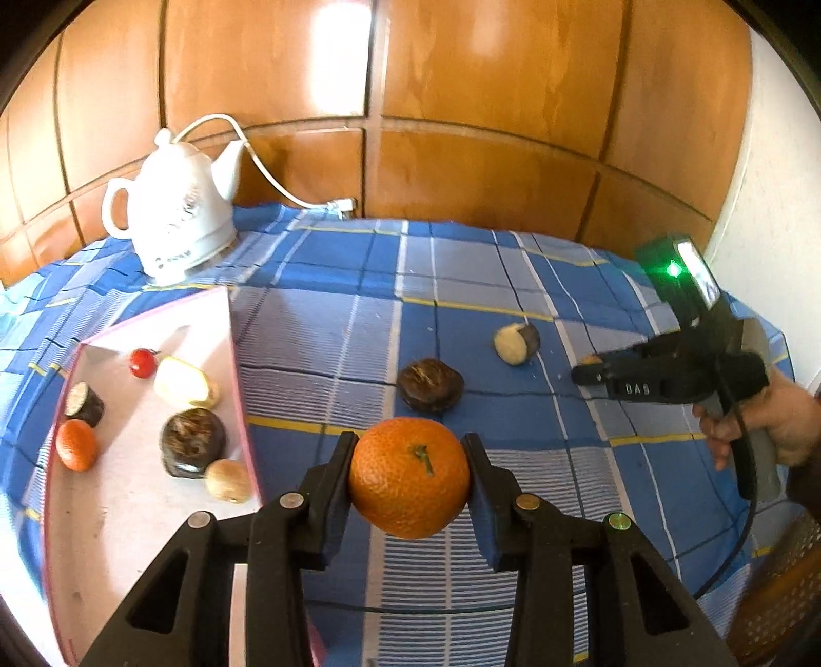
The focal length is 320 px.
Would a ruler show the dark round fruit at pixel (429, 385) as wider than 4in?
no
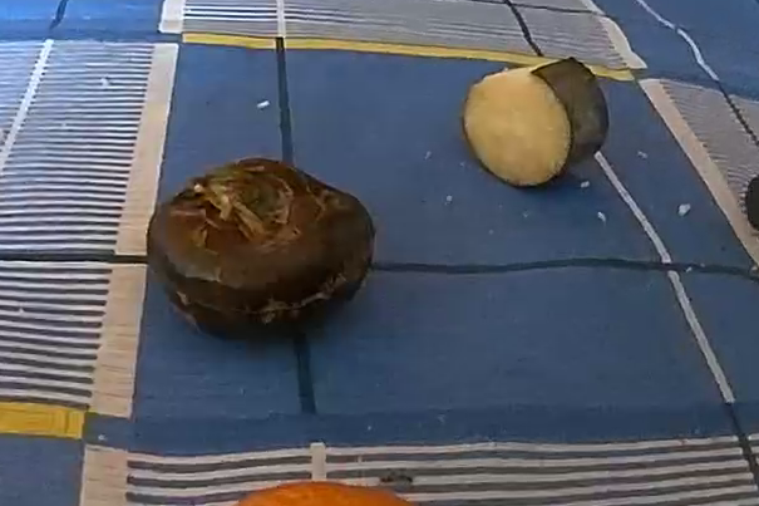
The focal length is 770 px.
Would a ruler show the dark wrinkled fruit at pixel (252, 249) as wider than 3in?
no
